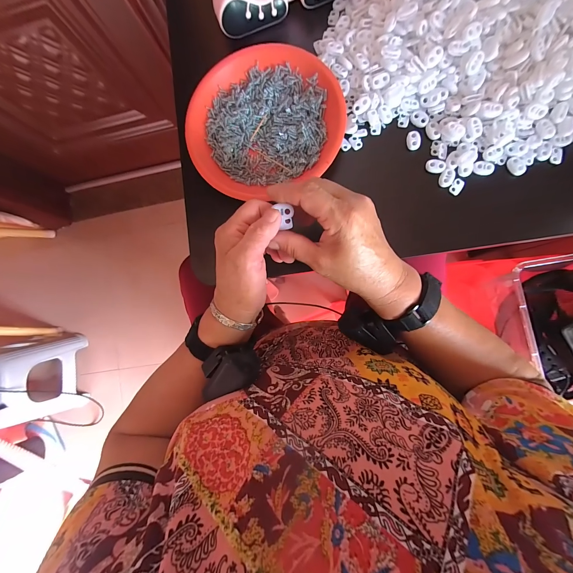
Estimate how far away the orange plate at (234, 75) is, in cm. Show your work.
Endpoints: (184, 122), (346, 121)
Actual span ~ 20.4 cm
Span in pixels = sqrt((346 - 184)**2 + (122 - 121)**2) = 162 px
Focal length ~ 260 px
Distance from the camera = focal length * actual span / span in pixels = 260 * 20.4 / 162 = 32.7 cm
